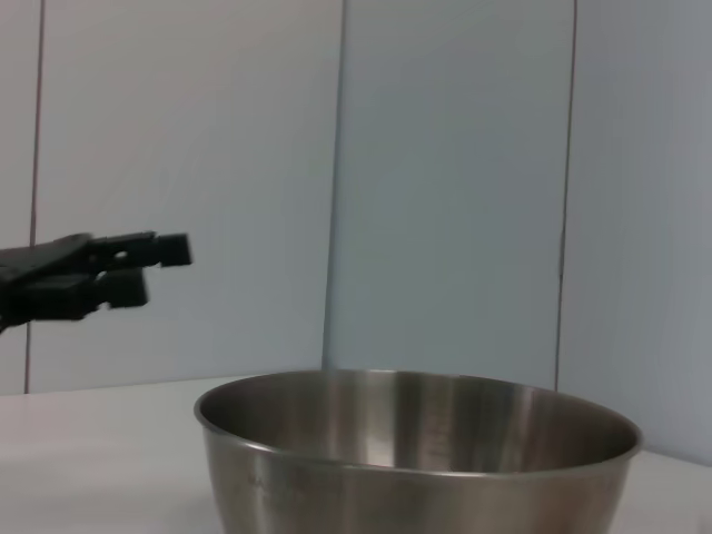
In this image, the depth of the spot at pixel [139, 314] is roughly 32.4in.
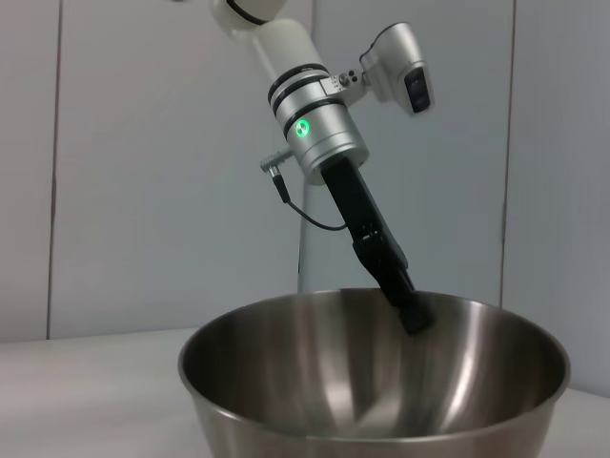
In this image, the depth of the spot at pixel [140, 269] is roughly 32.7in.
